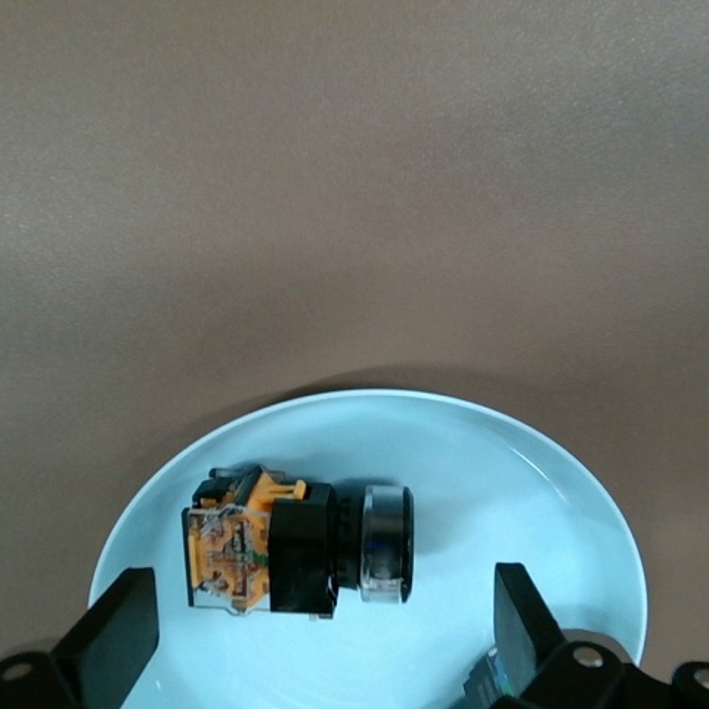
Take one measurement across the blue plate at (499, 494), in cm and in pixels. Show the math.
Actual size: about 16.7 cm
Edge pixels: (104, 549), (635, 549)
Size in pixels = 635 - 104 = 531 px
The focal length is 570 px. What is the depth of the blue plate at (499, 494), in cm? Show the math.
Distance from the camera = focal length * actual size / size in pixels = 570 * 16.7 / 531 = 17.9 cm
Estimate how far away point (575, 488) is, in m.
0.183
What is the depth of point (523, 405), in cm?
18.6
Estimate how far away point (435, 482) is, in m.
0.189
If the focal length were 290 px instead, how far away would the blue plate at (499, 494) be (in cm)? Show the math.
Distance from the camera = focal length * actual size / size in pixels = 290 * 16.7 / 531 = 9.1 cm
